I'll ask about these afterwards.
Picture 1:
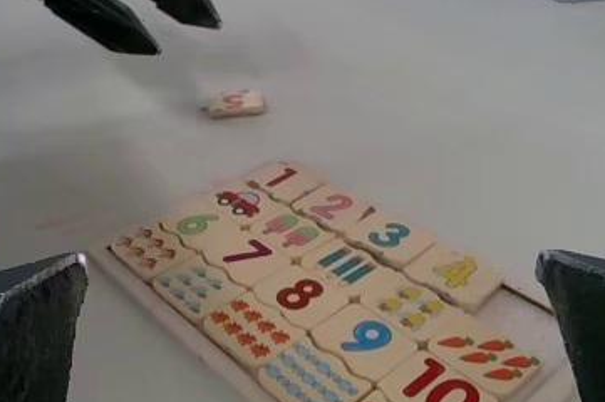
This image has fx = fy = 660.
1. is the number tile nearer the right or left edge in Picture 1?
right
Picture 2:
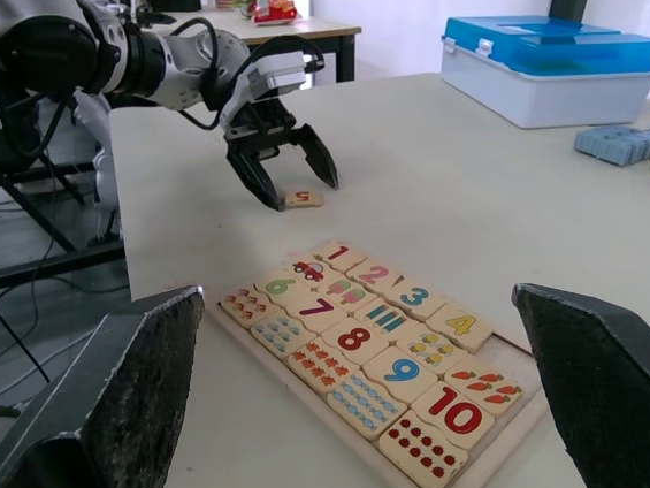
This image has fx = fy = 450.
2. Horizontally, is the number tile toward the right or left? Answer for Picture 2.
right
